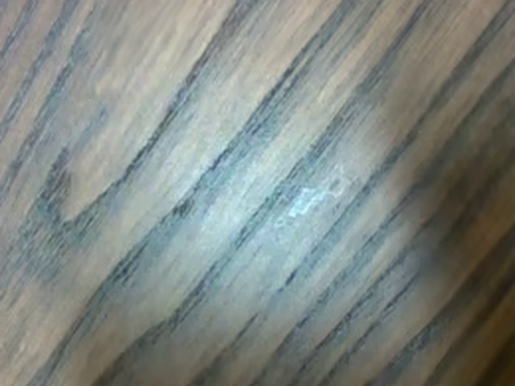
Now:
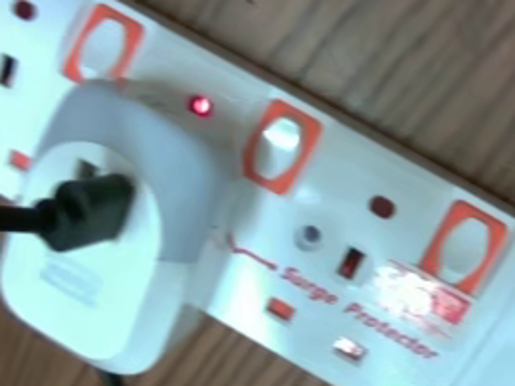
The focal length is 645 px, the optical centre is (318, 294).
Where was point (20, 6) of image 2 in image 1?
out of view
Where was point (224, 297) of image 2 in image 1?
out of view
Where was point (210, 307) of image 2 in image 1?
out of view
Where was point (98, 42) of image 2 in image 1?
out of view
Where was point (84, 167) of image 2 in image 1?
out of view
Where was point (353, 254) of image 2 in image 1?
out of view
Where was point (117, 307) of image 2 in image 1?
out of view
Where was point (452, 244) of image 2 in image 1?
out of view
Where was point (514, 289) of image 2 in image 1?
out of view
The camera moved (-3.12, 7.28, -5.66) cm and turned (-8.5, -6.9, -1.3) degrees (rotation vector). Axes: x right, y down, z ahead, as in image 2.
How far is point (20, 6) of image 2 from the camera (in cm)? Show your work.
Same point in image 1: out of view, so can't triangulate
Depth by eye ~ 17.0 cm
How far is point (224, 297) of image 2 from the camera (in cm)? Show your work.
Same point in image 1: out of view, so can't triangulate
Depth by eye ~ 18.1 cm
